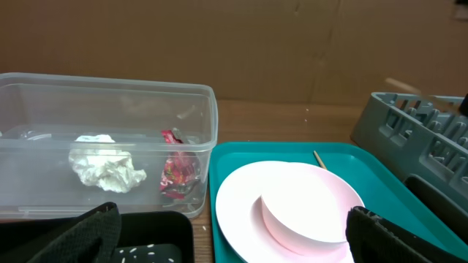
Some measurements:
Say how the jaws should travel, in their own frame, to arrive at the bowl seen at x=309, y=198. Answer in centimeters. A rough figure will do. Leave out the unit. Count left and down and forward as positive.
(-10, 15, 18)
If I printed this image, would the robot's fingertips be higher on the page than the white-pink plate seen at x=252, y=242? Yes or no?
Yes.
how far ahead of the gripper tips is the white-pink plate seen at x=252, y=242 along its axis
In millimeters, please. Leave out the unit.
109
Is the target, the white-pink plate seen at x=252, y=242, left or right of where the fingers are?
right
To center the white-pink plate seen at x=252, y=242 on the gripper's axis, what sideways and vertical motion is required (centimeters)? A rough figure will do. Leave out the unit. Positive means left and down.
(-2, 15)
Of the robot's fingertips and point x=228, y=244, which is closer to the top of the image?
The robot's fingertips.
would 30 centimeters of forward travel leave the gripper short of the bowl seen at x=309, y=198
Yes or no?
No.
